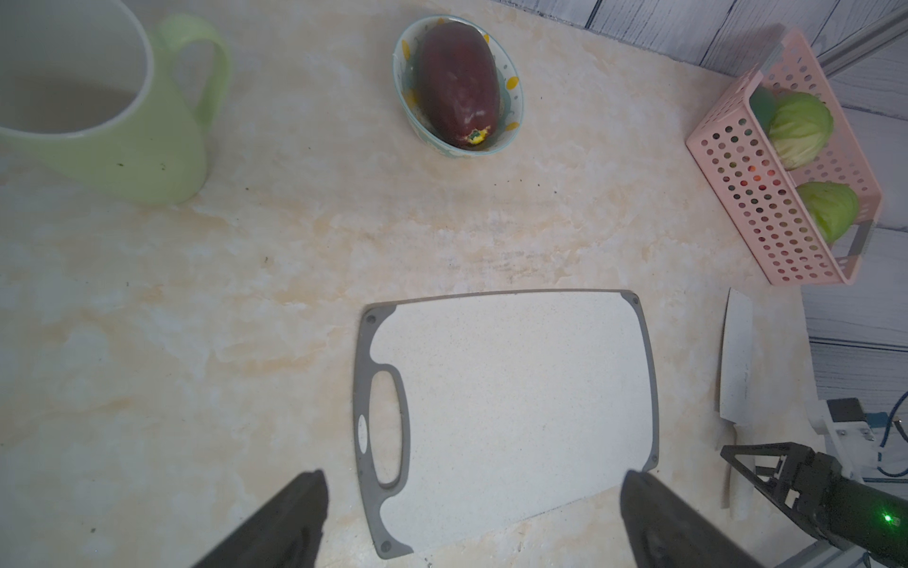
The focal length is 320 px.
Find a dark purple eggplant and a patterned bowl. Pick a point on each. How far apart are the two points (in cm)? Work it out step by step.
Dark purple eggplant: pixel (455, 64), depth ≈ 25.4 cm
Patterned bowl: pixel (411, 38), depth ≈ 27.0 cm
Difference in the image plane ≈ 4.9 cm
Depth difference = 27.0 - 25.4 = 1.6 cm
Distance = sqrt(difference in the image plane^2 + depth difference^2) = sqrt(4.9^2 + 1.6^2) = 5.2 cm
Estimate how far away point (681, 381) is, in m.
0.411
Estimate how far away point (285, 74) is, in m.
0.276
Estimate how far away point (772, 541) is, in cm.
44.4
